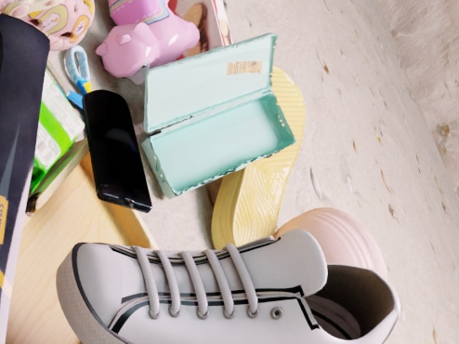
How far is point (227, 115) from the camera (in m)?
0.852
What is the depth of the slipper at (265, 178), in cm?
97.4
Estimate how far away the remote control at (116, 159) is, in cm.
69.4
